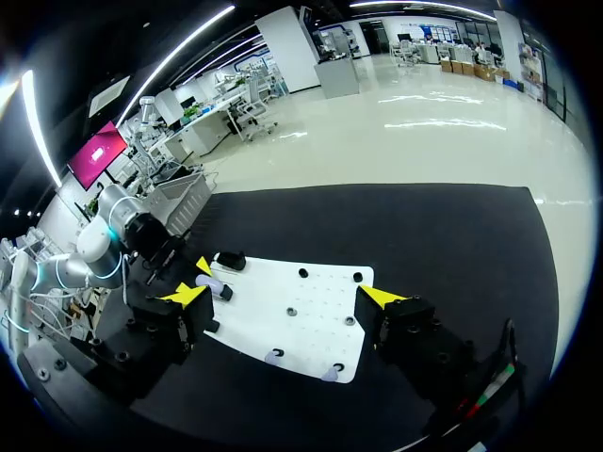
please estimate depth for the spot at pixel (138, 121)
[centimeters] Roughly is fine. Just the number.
182
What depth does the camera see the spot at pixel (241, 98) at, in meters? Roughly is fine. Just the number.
3.20
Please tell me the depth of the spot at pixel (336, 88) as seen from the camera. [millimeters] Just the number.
3246
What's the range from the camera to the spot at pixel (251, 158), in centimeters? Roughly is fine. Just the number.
263
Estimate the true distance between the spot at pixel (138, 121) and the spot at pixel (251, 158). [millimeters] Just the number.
1745
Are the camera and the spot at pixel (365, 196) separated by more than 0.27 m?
yep
